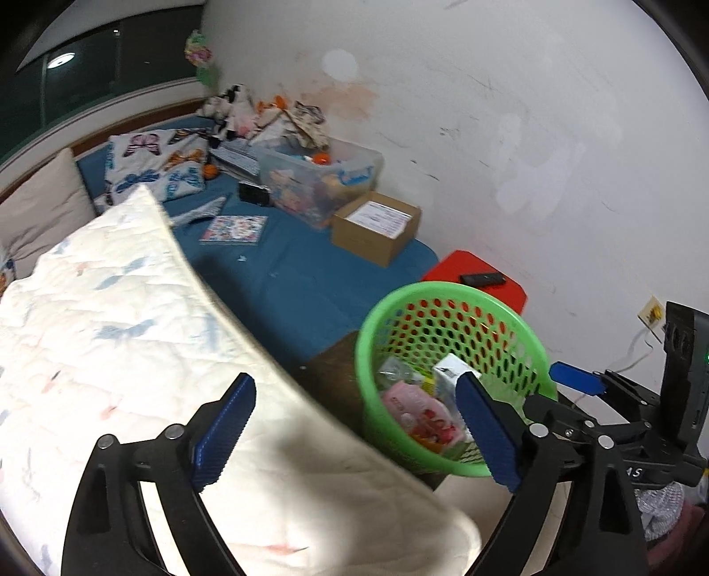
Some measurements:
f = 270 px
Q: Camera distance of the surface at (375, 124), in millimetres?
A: 841 millimetres
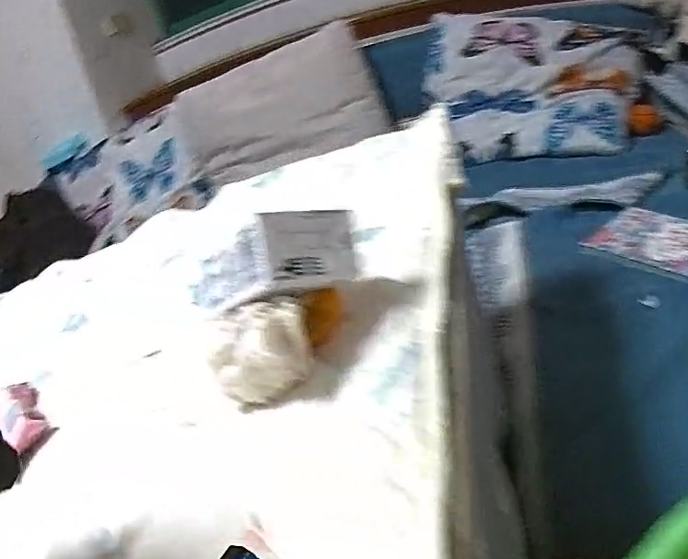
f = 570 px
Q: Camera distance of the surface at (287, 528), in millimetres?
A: 227 millimetres
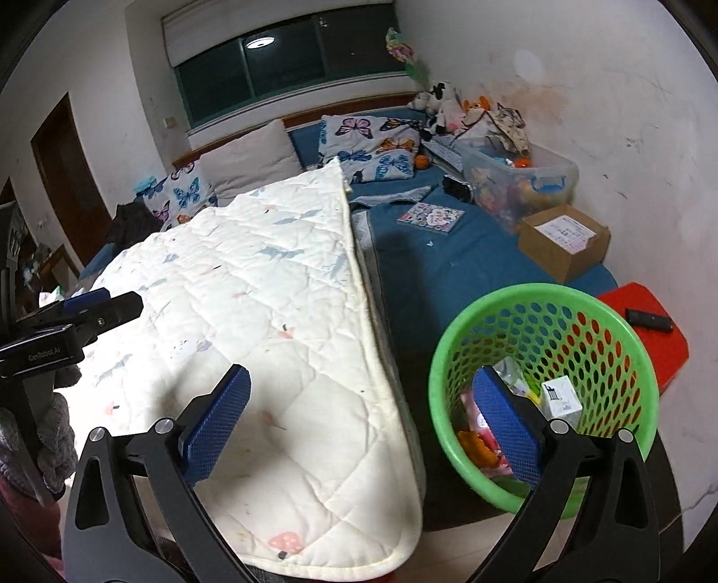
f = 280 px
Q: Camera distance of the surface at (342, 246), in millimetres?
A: 369 millimetres
